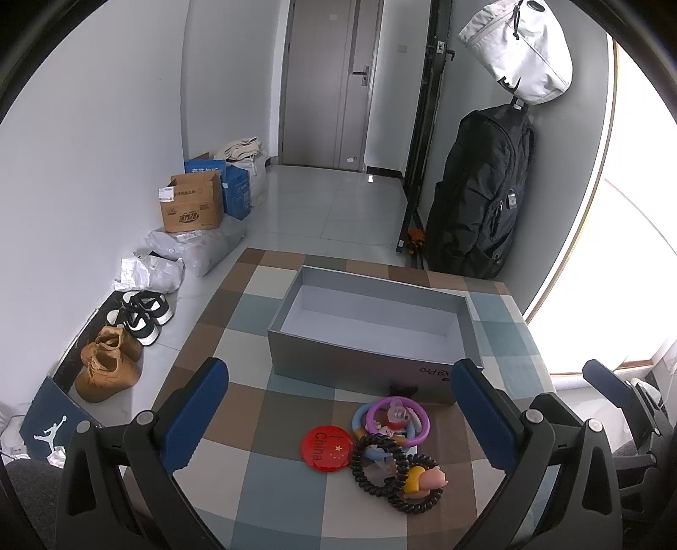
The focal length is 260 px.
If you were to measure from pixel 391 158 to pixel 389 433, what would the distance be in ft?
8.330

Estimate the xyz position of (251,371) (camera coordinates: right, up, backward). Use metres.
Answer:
(-0.084, -0.081, -0.236)

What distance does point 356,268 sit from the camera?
1.286ft

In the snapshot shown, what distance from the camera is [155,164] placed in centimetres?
84.7

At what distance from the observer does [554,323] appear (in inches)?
17.58

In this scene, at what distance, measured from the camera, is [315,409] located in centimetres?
21.5

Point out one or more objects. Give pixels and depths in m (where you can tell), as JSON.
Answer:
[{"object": "white bag", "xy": [521, 51]}, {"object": "pink charm", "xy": [434, 480], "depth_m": 0.147}, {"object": "purple ring", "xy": [398, 421]}, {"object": "red China badge", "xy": [327, 447], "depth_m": 0.181}, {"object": "checked tablecloth", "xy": [279, 504], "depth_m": 0.143}, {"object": "open grey box", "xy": [372, 328], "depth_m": 0.295}]

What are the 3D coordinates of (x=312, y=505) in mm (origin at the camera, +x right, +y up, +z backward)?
(-19, -163, -145)

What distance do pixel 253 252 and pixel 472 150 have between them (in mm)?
499

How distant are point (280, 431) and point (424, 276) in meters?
0.305

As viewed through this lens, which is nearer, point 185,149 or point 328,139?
point 185,149

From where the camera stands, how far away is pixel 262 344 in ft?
0.870

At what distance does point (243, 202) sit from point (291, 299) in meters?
1.282

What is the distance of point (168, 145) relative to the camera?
0.884 meters

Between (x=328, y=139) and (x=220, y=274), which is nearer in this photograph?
(x=220, y=274)

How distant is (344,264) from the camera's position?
398mm

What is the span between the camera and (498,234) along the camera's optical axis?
483mm
